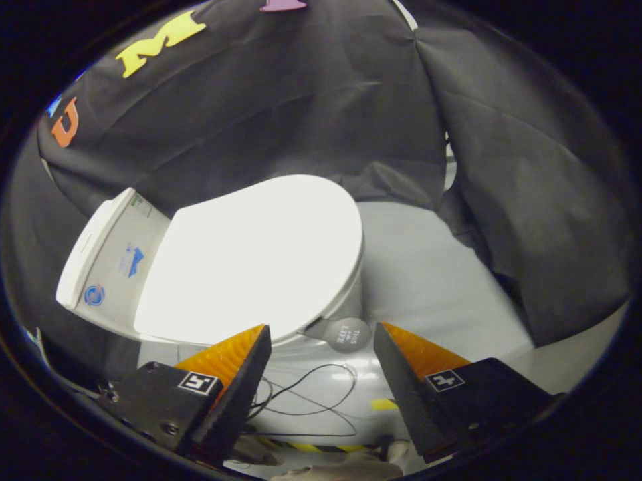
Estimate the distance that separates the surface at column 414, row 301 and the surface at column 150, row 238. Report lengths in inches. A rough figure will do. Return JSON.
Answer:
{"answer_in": 31}
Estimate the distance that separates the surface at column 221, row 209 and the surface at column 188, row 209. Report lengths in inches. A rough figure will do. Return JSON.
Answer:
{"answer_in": 5}
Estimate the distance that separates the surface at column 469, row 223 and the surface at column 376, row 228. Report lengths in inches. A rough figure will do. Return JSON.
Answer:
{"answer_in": 16}
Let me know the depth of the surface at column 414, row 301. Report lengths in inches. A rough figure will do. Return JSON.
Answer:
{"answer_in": 24}
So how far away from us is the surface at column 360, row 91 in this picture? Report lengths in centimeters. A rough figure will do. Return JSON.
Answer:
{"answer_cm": 62}
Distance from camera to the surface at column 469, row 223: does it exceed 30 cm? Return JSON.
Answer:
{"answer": true}
